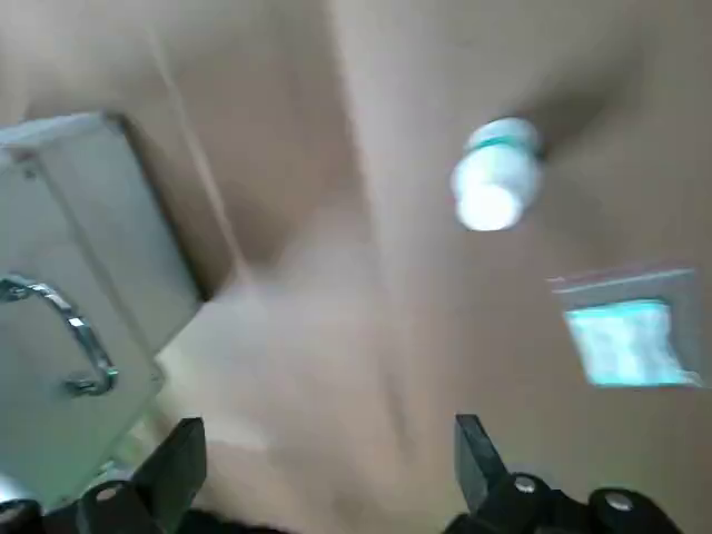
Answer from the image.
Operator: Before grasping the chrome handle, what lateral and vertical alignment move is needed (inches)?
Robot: Left by 10.5 inches and up by 0.7 inches
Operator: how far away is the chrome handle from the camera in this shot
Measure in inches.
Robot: 13.5 inches
